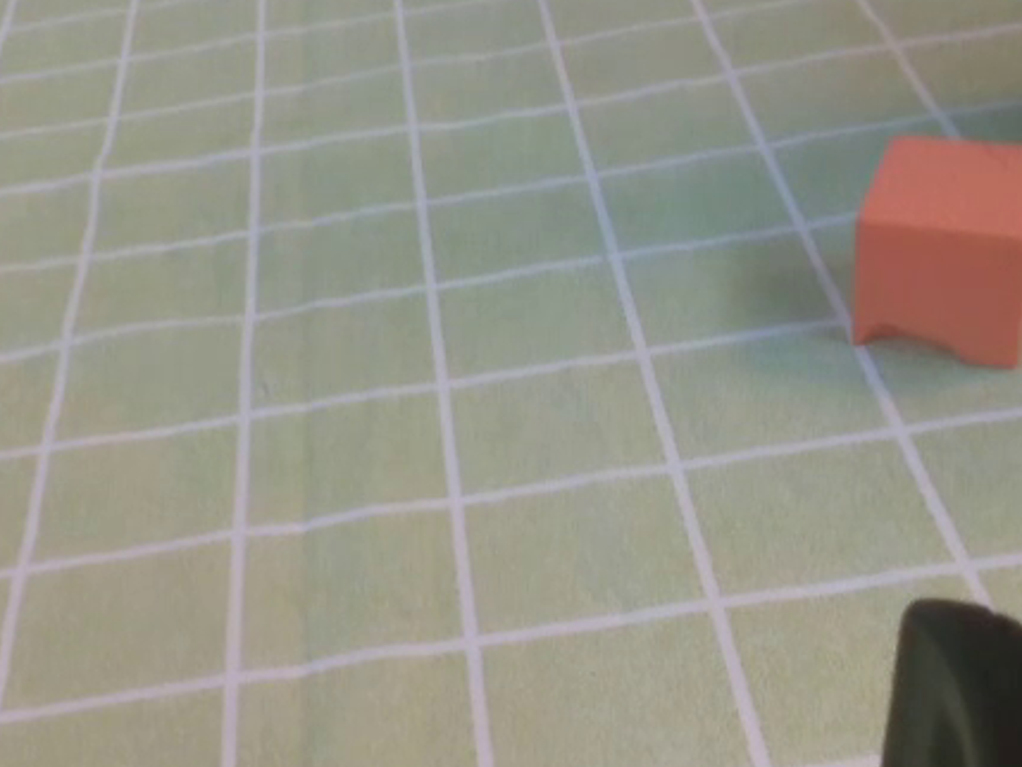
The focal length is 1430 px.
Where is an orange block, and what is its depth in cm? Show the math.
Location: (954, 217)
Edge pixels: (933, 342), (967, 140)
Span in the image = √((967 - 933)² + (342 - 140)²) = 205 px
Physical span ≈ 4.5 cm
Distance = focal length × physical span / span in the image = 1430 × 4.5 / 205 = 31.4 cm
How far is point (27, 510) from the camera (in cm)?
33.1
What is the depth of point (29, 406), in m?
0.358
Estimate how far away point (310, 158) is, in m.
0.427
